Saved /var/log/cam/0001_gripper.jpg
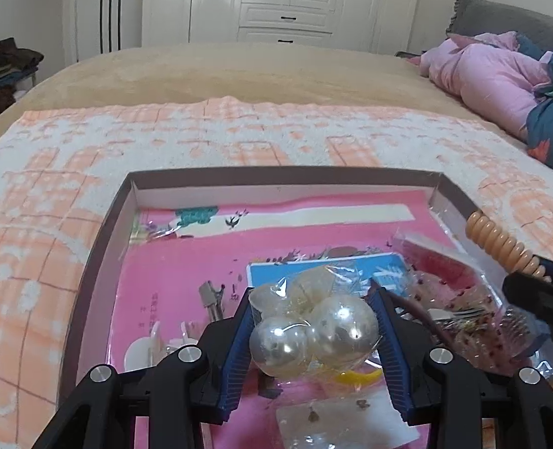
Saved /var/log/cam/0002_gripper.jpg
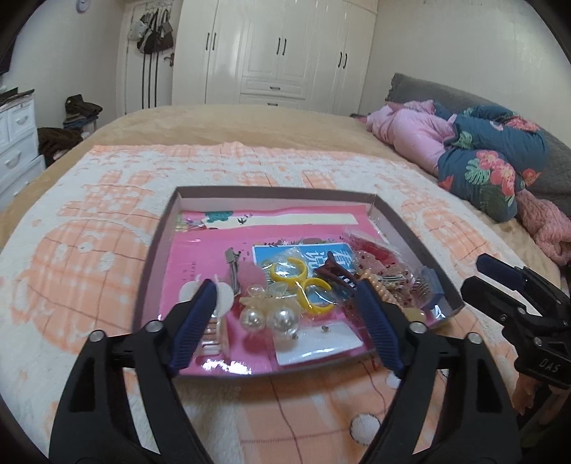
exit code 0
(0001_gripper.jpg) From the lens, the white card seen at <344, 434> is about 11.9 cm away.
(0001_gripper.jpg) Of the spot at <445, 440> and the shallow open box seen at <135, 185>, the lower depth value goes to the spot at <445, 440>.
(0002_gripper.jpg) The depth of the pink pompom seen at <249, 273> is 17.9 cm.
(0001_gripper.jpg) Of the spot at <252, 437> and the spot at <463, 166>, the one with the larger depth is the spot at <463, 166>.
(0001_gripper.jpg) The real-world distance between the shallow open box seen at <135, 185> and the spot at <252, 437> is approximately 21.0 cm.
